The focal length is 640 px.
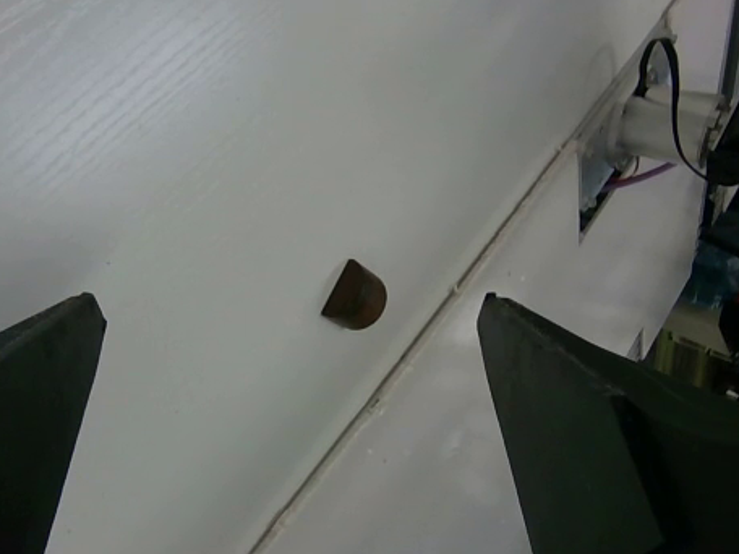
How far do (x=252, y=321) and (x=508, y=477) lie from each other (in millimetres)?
487

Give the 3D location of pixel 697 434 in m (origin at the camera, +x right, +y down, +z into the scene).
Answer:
(0.035, 0.017, 0.073)

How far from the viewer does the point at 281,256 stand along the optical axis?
30.7 centimetres

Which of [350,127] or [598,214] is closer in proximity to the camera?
[350,127]

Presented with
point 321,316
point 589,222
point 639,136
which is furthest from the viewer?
point 589,222

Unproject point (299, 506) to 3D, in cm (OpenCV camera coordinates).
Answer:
(-4.3, 13.8, 39.0)

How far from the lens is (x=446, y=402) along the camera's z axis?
50.9cm

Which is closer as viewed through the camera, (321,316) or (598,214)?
(321,316)

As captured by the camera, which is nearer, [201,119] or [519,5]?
[201,119]

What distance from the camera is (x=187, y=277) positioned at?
0.265 m

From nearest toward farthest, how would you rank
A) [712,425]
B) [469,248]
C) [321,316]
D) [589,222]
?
1. [712,425]
2. [321,316]
3. [469,248]
4. [589,222]

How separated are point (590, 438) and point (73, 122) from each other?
184 mm

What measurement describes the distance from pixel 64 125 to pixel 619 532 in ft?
0.632

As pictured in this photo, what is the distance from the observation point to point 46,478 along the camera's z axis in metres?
0.119

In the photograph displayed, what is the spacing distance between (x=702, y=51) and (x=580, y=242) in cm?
32.1

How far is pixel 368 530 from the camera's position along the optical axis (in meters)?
0.476

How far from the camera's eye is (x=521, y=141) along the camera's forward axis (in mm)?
471

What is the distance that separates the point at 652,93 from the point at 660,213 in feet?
1.001

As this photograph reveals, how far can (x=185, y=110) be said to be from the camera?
23.5 centimetres

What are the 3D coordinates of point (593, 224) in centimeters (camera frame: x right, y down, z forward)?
(22.3, -5.4, 65.0)

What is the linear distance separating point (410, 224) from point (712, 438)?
32.5cm

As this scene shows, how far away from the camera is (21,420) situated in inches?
4.26

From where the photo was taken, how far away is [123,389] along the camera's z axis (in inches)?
10.19
